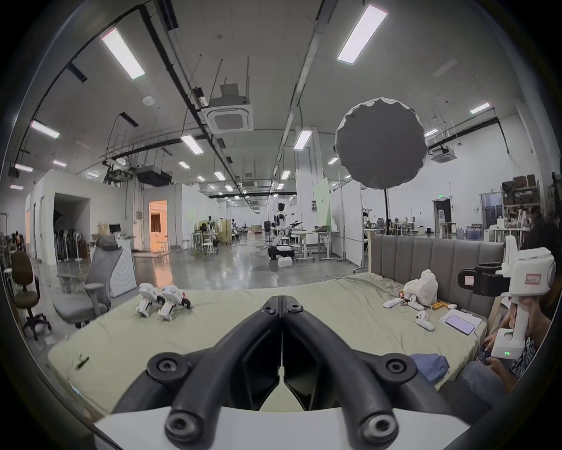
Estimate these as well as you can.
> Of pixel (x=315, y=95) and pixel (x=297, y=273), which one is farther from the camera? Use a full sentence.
Between pixel (x=297, y=273) and pixel (x=315, y=95), the one lying at greater depth is pixel (x=315, y=95).
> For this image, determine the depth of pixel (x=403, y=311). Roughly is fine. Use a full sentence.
From where the picture was taken, pixel (x=403, y=311) is about 2 feet away.
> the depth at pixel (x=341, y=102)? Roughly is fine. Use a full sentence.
Pixel (x=341, y=102) lies at roughly 14 feet from the camera.
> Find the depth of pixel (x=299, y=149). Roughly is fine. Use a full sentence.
Pixel (x=299, y=149) appears at a camera distance of 17 feet.
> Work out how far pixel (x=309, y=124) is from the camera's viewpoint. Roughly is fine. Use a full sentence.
From the viewpoint of this photo, pixel (x=309, y=124) is 19 feet away.
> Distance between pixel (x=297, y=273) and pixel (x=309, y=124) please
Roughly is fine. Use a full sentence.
In the real scene, pixel (x=297, y=273) and pixel (x=309, y=124) are separated by 18 feet, point to point.
